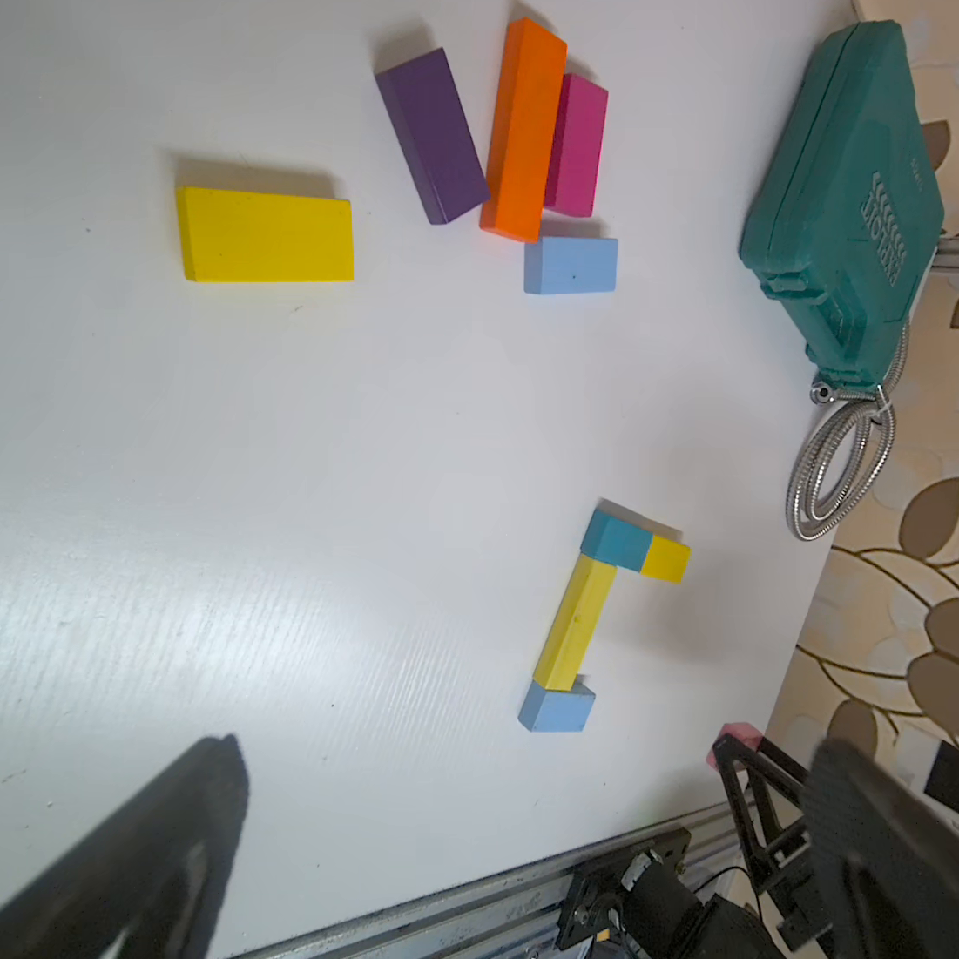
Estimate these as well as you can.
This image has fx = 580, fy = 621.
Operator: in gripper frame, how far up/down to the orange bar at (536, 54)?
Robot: The TCP, moving up or down in the gripper frame to center on the orange bar at (536, 54), needs to go 11.5 cm up.
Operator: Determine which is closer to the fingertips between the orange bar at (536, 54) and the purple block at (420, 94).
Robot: The purple block is the closer one.
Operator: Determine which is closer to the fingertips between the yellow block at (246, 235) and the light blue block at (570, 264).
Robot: The yellow block is the closer one.
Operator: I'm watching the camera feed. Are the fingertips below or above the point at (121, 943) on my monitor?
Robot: In the shot, the fingertips are above the point at (121, 943).
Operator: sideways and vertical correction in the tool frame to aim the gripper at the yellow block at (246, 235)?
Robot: Shift 10.1 cm to the left and 5.4 cm up.
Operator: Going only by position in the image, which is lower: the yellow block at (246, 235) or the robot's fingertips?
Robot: In the image, the robot's fingertips appear lower than the yellow block at (246, 235).
